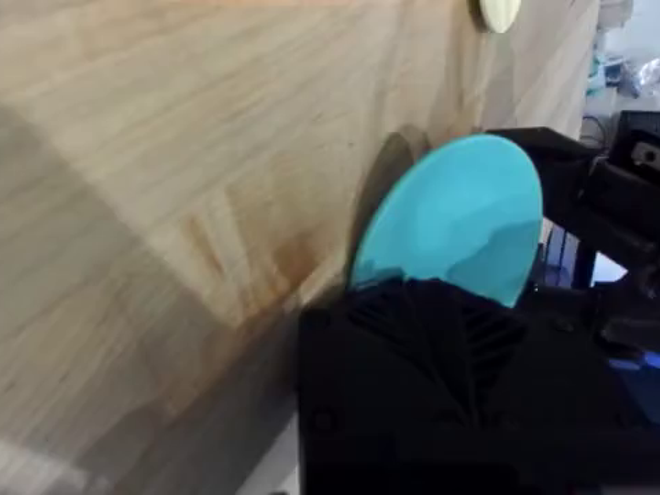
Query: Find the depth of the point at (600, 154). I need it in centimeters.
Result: 30
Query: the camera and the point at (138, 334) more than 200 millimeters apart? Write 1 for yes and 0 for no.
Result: 0
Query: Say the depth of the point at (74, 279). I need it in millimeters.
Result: 89
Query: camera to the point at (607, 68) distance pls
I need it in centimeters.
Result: 220
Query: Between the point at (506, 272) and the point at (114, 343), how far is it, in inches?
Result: 7
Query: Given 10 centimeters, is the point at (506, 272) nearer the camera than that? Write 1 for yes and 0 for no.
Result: 0
